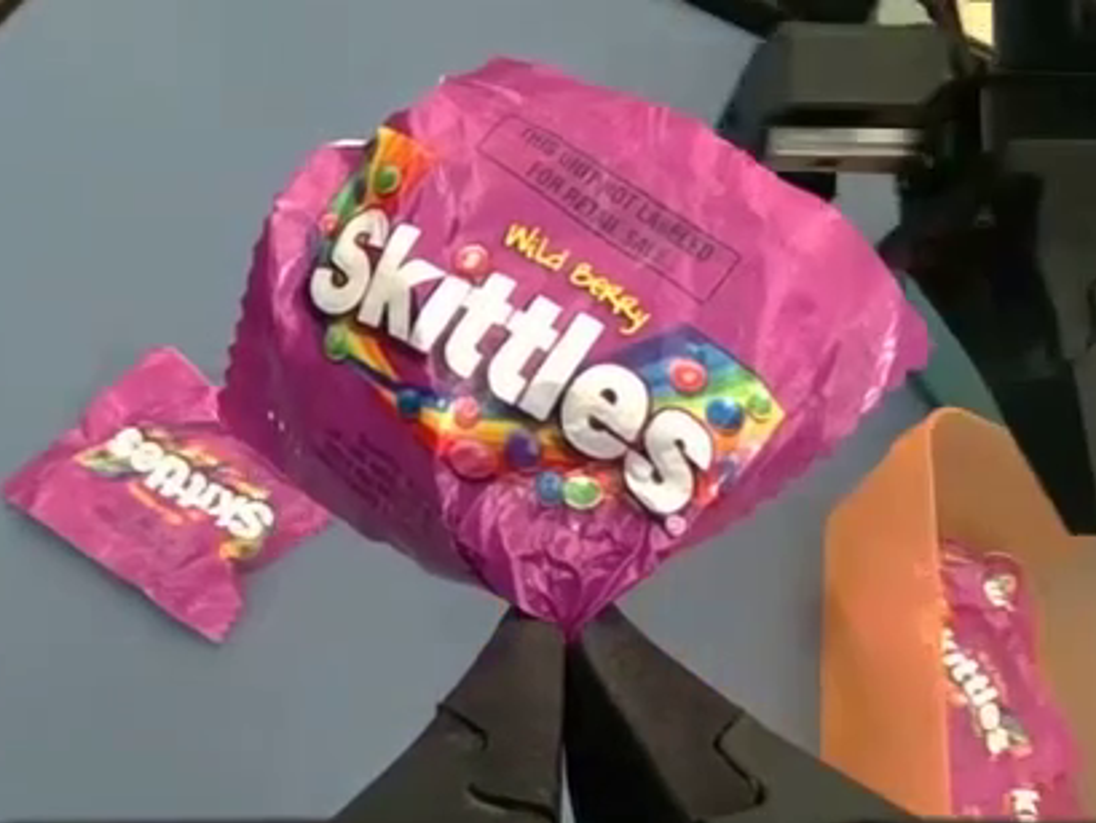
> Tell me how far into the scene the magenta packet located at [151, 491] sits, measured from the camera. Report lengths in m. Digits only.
0.269
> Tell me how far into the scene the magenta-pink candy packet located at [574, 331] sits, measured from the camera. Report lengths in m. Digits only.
0.101
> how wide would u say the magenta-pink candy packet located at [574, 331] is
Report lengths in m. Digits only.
0.072
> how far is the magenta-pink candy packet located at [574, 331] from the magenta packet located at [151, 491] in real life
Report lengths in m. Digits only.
0.204
